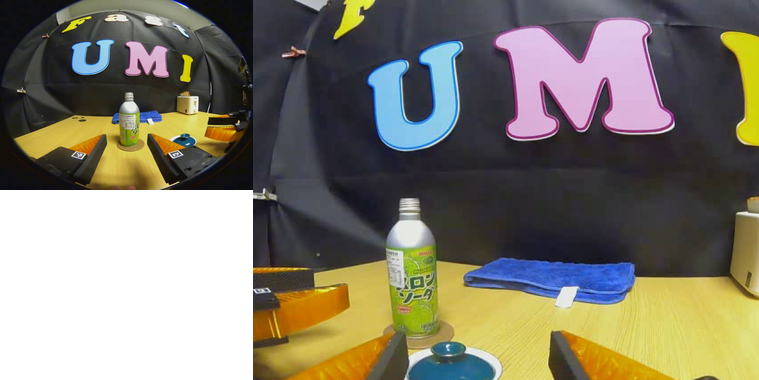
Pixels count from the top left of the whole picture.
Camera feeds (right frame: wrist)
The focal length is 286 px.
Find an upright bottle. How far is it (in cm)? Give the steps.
Location: (412, 270)
Edges: (387, 270), (437, 267)
Span in the image = sqrt((437 - 387)^2 + (270 - 267)^2) = 50 px
Actual span ≈ 6.5 cm
Distance from the camera = focal length * actual span / span in the image = 286 * 6.5 / 50 = 37.2 cm
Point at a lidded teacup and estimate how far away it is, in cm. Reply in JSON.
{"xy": [452, 376], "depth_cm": 18.5}
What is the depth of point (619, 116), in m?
0.529
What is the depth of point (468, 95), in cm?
70.5
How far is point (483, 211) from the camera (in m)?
0.774
